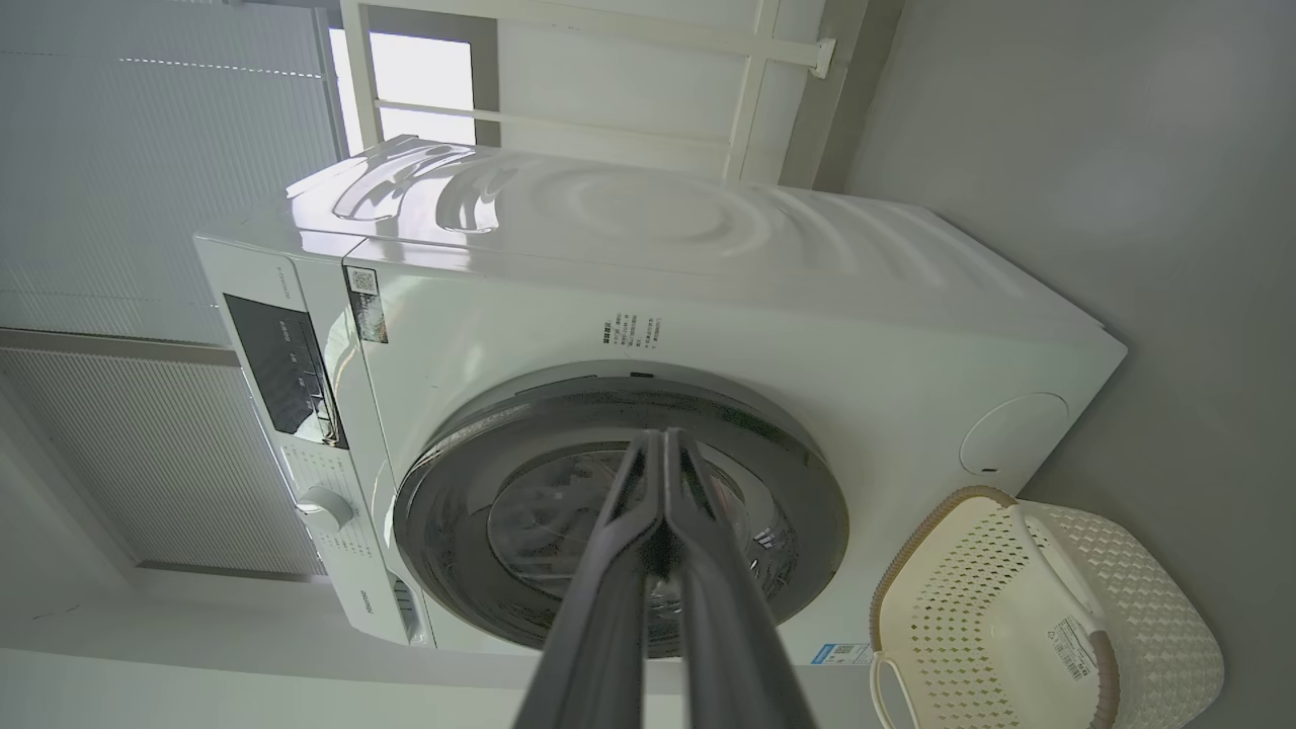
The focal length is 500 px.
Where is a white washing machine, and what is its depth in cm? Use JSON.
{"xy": [497, 305], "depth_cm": 40.5}
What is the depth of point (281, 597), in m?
1.962
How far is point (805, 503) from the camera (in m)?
0.470
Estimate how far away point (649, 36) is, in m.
0.975
